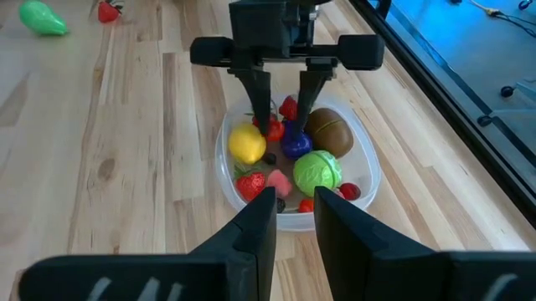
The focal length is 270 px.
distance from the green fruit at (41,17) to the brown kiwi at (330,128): 48 cm
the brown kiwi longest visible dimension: 6 cm
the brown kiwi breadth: 4 cm
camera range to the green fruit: 42 cm
